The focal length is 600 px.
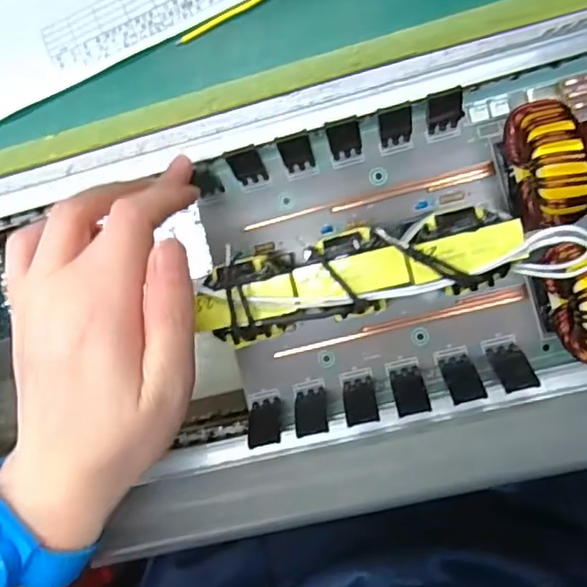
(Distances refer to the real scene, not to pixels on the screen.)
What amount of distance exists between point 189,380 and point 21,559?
0.286ft

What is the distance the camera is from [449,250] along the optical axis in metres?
0.239

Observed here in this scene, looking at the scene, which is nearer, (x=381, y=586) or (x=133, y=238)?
(x=133, y=238)

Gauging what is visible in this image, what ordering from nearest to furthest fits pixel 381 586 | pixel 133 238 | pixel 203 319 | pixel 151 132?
pixel 133 238
pixel 203 319
pixel 151 132
pixel 381 586

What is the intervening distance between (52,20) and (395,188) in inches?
7.47

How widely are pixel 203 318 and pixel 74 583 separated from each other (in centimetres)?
11.5

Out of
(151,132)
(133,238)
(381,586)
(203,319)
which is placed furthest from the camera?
(381,586)

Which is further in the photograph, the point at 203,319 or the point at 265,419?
the point at 265,419

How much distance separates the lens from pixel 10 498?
23.5 cm

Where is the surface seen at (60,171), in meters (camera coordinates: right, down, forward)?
(-0.117, -0.061, 0.295)

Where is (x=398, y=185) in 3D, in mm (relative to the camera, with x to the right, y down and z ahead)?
(51, -53, 288)

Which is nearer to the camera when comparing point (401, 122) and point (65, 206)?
point (65, 206)

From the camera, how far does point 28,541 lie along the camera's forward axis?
22.7 cm

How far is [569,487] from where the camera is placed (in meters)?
0.428

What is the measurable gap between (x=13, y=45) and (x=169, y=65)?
8.2 cm

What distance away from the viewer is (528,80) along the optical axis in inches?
10.89

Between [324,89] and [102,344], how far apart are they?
0.507 feet

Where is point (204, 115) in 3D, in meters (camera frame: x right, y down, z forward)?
(-0.042, -0.084, 0.274)

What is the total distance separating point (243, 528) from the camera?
0.297 m

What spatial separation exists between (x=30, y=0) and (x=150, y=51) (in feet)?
0.227

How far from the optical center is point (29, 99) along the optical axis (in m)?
0.289

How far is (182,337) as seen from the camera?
0.717 feet

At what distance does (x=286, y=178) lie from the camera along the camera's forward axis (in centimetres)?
29.2
